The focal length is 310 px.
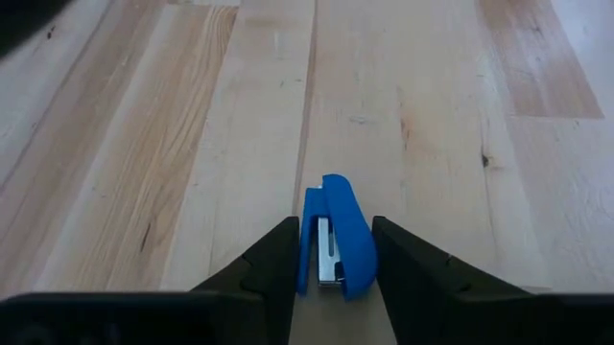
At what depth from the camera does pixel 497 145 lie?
13.0 centimetres

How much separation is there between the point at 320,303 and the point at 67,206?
105 mm

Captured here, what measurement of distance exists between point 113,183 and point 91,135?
30mm

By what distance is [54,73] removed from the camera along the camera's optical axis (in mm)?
156

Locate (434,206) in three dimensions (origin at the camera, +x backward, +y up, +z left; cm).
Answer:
(-11.8, -1.2, -4.8)

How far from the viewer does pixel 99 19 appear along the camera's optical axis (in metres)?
0.175

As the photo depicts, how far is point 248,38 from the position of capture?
0.165 meters

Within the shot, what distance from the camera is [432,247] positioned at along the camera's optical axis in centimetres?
7.9

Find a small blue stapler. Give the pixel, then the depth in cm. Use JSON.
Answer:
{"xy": [338, 236], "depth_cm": 9.6}

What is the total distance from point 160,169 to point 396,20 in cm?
14.3

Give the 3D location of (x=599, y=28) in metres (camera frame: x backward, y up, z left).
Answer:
(-0.163, 0.078, -0.153)

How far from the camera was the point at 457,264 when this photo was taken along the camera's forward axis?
0.230 ft

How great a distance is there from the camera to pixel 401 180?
4.85 inches

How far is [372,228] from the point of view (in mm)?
103

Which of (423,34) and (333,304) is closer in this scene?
(333,304)

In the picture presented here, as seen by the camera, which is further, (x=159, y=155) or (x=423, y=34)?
(x=423, y=34)

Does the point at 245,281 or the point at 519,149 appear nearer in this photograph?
the point at 245,281

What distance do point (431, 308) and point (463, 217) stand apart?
0.199ft
